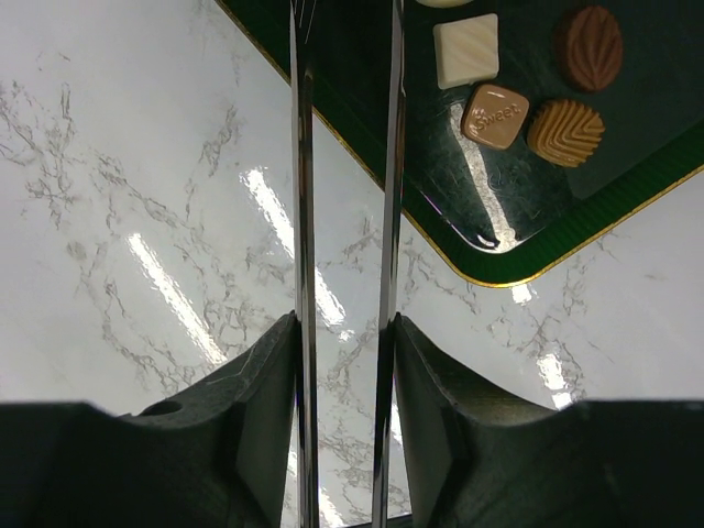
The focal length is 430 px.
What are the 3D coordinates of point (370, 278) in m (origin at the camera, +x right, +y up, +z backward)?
(0.012, -0.008, -0.249)

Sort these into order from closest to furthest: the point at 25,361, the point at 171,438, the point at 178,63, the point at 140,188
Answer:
the point at 171,438, the point at 178,63, the point at 140,188, the point at 25,361

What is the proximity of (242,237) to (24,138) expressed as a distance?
0.441ft

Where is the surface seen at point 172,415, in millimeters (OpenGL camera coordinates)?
(-28, -23, -67)

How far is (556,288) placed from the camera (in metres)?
0.238

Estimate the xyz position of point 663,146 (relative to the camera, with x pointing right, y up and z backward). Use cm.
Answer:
(14.6, 5.5, -19.7)

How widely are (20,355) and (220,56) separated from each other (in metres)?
0.263

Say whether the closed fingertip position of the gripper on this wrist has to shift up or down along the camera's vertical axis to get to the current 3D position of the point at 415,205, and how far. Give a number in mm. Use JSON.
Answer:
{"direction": "up", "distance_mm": 51}

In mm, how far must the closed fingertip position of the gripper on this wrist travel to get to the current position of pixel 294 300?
118

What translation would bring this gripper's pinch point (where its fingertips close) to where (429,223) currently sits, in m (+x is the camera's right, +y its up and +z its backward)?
(0.042, 0.041, -0.066)

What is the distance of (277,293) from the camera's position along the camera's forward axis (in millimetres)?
261

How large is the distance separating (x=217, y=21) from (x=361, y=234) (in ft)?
0.417

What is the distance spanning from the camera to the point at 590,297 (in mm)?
237

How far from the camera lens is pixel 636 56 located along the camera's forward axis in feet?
0.611

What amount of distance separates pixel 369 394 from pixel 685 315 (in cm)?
18.9

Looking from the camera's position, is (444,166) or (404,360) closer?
(404,360)

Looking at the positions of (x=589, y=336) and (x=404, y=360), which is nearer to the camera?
(x=404, y=360)

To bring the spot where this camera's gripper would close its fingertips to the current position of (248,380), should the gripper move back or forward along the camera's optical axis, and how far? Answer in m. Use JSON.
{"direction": "back", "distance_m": 0.060}

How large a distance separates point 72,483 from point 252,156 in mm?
212

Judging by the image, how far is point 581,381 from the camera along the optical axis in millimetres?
260

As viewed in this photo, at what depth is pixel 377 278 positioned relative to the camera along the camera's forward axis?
24.8 cm

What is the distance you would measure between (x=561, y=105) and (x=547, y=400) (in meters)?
0.179

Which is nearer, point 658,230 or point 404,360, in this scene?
point 404,360

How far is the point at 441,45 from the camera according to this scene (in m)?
0.182

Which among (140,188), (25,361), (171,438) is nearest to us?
(171,438)

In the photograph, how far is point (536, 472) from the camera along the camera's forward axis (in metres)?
0.042

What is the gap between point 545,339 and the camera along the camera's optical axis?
0.251 m
